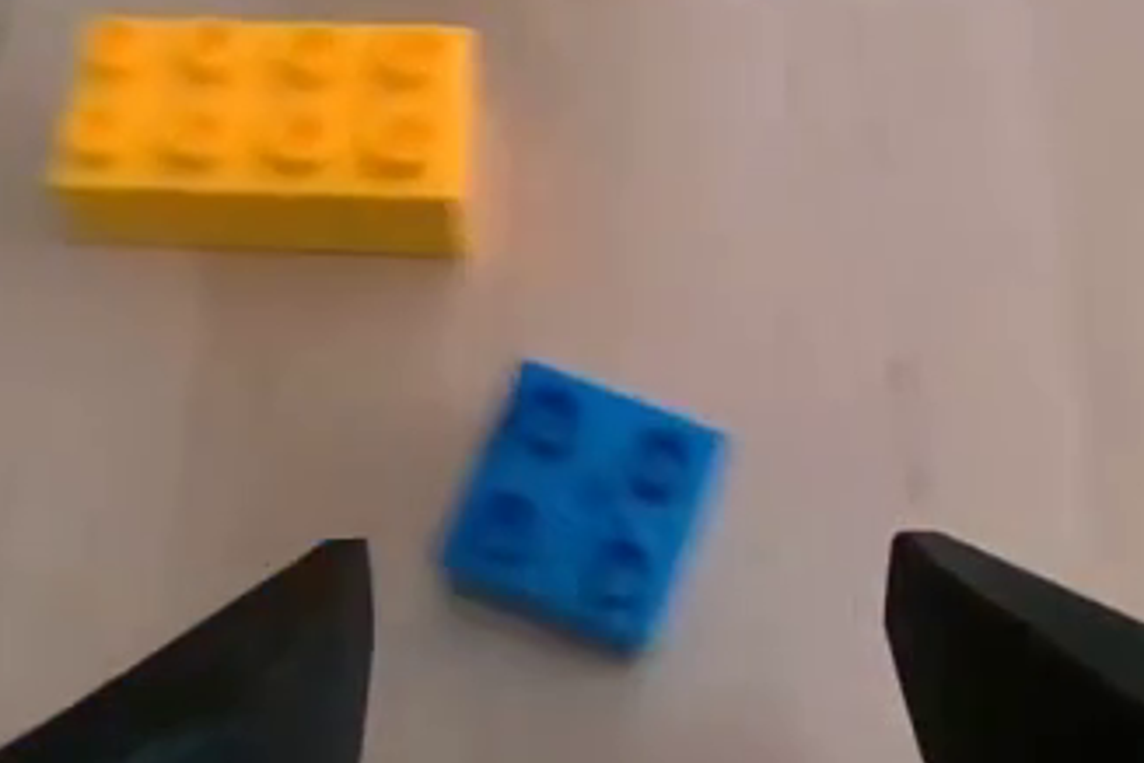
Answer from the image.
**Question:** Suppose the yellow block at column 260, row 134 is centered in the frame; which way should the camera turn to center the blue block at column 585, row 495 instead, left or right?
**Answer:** right

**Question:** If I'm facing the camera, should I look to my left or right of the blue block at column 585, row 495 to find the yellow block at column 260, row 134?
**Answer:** right

